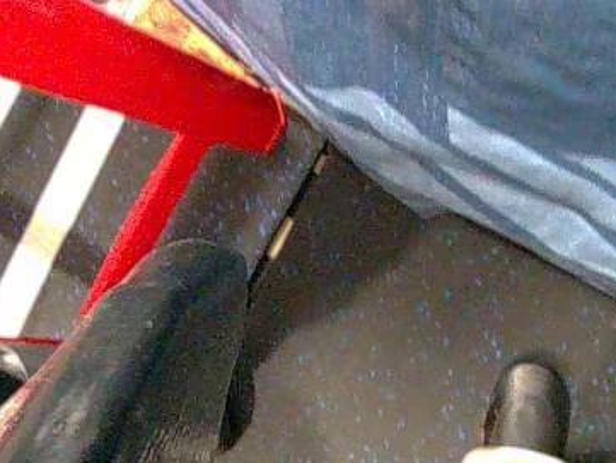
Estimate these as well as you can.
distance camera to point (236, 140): 636 mm
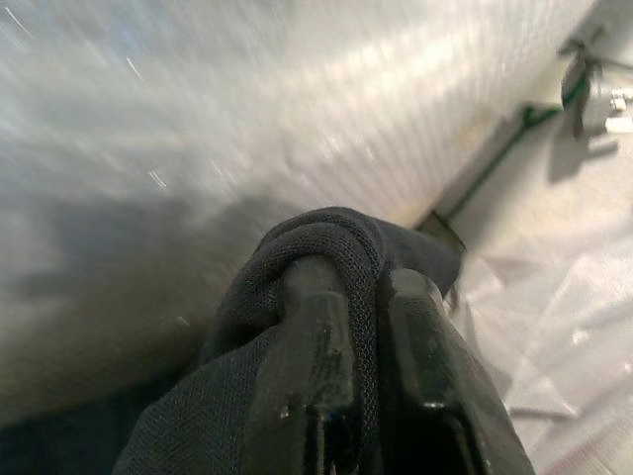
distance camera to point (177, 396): 87 mm
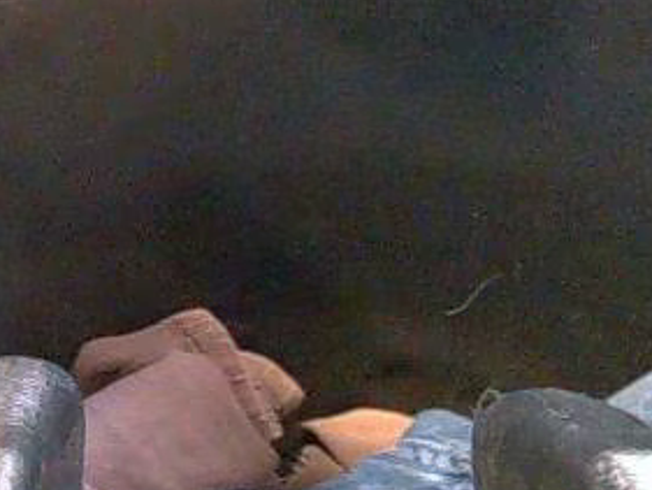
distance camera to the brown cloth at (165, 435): 274 mm
